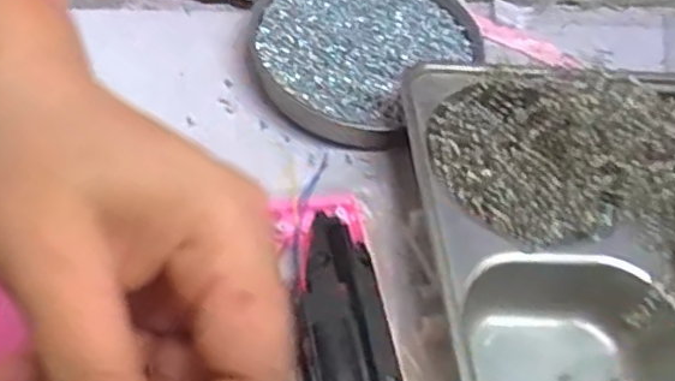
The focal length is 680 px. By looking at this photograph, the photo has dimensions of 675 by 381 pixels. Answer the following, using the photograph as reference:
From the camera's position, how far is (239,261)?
0.516 ft

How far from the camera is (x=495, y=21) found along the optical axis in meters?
0.469

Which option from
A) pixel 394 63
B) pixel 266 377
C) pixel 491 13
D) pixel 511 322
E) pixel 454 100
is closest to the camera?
pixel 266 377

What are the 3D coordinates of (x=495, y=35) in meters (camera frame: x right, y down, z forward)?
(0.101, -0.102, 0.461)

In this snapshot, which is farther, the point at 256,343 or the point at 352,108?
the point at 352,108

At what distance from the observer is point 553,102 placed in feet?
1.188

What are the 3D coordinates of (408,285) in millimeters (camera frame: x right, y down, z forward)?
(34, 47, 347)

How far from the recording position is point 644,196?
345 millimetres

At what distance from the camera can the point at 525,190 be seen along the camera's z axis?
13.42 inches

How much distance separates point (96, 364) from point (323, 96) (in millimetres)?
276

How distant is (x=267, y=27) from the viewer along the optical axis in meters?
0.417

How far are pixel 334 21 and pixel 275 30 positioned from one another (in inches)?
1.58

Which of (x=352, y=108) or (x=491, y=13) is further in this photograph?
(x=491, y=13)

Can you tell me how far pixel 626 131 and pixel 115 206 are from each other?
0.272m

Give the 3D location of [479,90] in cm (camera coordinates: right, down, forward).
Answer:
(7.4, -5.3, 37.5)

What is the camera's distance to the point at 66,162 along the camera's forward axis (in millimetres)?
159

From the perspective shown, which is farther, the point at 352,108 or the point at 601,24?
the point at 601,24

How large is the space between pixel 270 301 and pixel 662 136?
0.259m

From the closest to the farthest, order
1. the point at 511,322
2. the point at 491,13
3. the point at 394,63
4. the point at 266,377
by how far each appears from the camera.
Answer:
1. the point at 266,377
2. the point at 511,322
3. the point at 394,63
4. the point at 491,13

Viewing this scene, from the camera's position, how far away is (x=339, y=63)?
0.419 m

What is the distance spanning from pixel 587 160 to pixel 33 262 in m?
0.273

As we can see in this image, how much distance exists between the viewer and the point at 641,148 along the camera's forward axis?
1.140 ft

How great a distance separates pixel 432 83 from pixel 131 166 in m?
0.242
